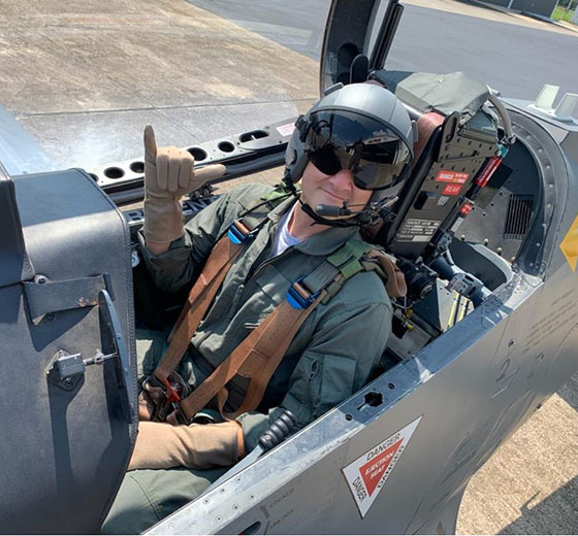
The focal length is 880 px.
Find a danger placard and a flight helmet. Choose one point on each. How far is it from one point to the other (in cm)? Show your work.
Danger placard: pixel (376, 467), depth ≈ 159.2 cm
Flight helmet: pixel (354, 141), depth ≈ 161.3 cm
Gap in the image plane ≈ 59.5 cm
Depth gap = 161.3 - 159.2 = 2.1 cm
Straight-line distance = √(gap in the image plane² + depth gap²) = √(59.5² + 2.1²) = 59.5 cm
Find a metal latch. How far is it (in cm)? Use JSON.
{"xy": [77, 363], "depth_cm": 128.3}
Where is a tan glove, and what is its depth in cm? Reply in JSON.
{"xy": [169, 188], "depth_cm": 170.6}
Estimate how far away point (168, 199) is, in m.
1.74
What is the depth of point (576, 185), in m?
1.89
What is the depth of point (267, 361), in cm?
165.3
